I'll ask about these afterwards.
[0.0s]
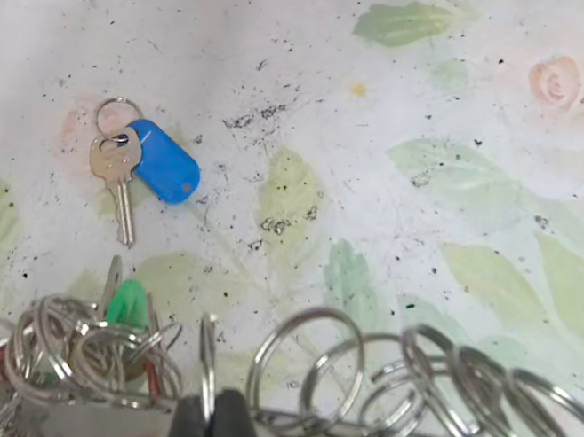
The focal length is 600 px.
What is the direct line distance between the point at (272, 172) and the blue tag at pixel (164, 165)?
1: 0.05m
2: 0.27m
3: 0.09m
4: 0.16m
1

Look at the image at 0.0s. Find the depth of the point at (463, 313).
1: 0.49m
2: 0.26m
2

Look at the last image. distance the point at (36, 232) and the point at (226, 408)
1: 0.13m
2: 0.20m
2

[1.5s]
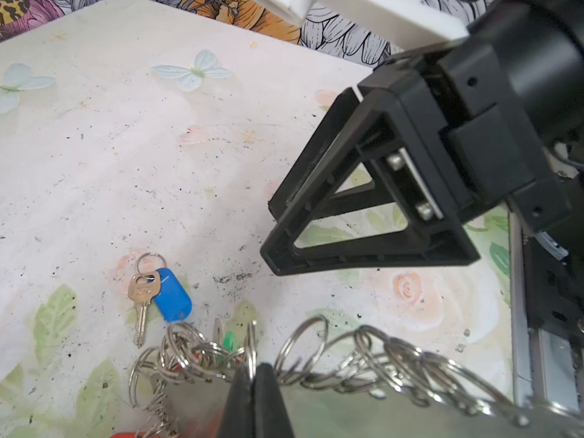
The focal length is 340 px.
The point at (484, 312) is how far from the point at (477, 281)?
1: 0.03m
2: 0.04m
1

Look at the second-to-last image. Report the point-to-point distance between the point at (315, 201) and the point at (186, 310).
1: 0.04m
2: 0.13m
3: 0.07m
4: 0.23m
3

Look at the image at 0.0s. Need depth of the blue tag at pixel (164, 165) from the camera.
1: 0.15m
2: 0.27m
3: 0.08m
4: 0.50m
2

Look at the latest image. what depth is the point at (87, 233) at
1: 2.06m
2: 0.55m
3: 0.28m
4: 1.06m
3

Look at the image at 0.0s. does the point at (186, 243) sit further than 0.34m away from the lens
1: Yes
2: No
2

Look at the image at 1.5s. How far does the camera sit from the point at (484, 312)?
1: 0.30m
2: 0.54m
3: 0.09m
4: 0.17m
1

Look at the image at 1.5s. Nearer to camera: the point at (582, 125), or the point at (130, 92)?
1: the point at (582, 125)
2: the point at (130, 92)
1

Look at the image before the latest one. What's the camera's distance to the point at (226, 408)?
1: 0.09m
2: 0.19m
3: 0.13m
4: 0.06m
1

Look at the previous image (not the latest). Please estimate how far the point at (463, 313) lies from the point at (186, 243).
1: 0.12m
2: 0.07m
1

